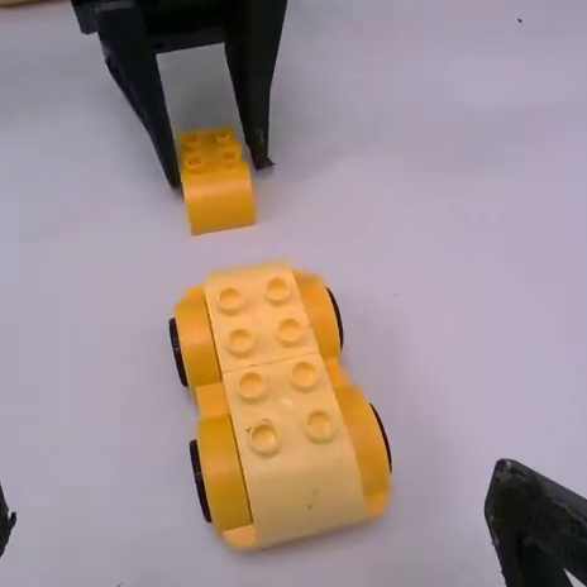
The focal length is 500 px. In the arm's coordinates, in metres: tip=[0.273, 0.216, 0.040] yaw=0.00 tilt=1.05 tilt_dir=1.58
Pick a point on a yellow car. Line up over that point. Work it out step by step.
Yellow car: pixel (273, 406)
Where the gripper would land: (253, 544)
Offset right in the picture ≈ 0.007 m
Offset up in the picture ≈ 0.034 m
Picture right, in the arm's axes = (cos(yaw), sin(yaw)) = (cos(0.00), sin(0.00)) = (1.000, 0.000)
Picture up, in the arm's axes = (-sin(yaw), cos(yaw)) = (0.000, 1.000)
Move = offset right · picture right + offset up · picture up = 0.007 · (1.000, 0.000) + 0.034 · (0.000, 1.000) = (0.007, 0.034) m
New position = tip + move = (0.273, 0.216) + (0.007, 0.034) = (0.280, 0.250) m
Distance to move = √(0.007² + 0.034²) = 0.035 m
Lined up already (within 0.02 m)? 0.035 ≥ 0.02, so no
